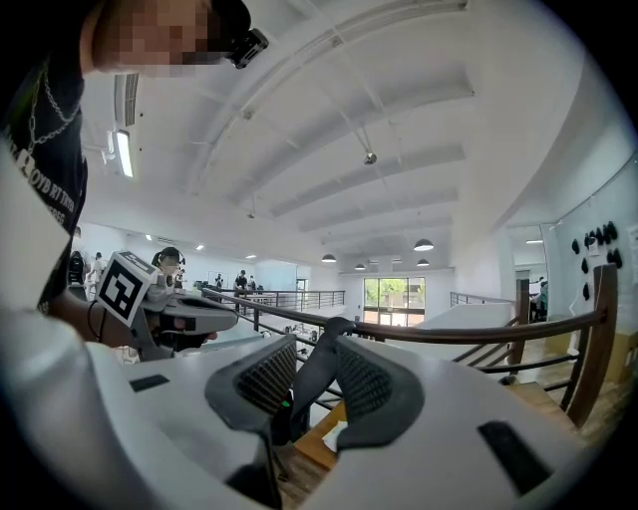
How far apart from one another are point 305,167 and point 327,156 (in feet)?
1.831

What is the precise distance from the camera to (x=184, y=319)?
149 millimetres

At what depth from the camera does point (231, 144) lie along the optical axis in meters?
2.023

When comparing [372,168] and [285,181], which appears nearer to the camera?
[372,168]

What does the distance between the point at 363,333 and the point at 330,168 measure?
322.2 centimetres

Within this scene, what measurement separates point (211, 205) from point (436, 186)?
609.7cm

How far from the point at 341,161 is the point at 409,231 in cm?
376.4

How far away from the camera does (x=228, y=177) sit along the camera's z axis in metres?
2.901

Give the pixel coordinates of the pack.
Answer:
(335,434)

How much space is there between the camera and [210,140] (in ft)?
5.665

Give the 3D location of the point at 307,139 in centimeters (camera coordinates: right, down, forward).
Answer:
(-20.8, -204.5, 220.3)

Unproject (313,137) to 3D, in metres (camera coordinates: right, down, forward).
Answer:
(-0.104, -2.056, 2.167)

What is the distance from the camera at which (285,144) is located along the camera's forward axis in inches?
90.00

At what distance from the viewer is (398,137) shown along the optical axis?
202.8cm

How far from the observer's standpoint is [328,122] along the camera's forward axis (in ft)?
6.097

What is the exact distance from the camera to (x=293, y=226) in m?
5.650

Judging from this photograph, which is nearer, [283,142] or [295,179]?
[283,142]

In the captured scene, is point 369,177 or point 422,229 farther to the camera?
point 422,229
